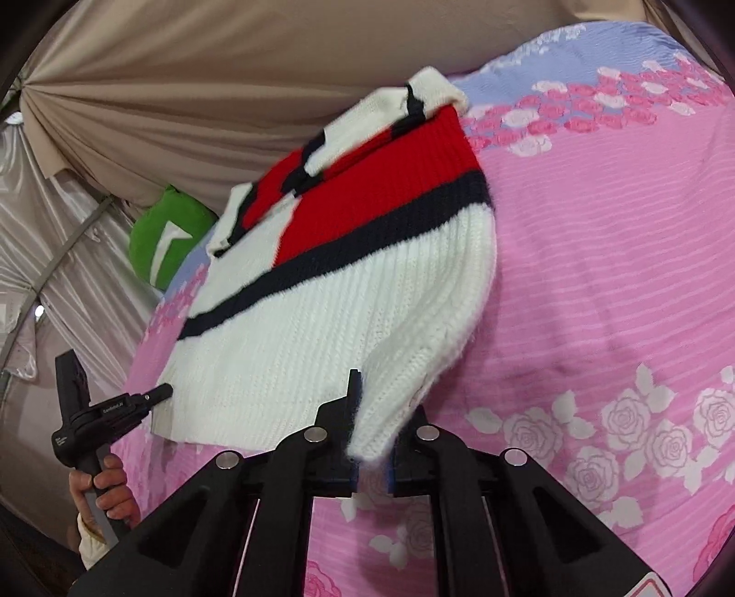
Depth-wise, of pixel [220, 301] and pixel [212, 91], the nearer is pixel [220, 301].
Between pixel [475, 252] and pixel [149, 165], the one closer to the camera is pixel [475, 252].
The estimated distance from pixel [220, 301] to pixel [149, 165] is 65.8 cm.
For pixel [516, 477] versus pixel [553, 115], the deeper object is pixel [553, 115].
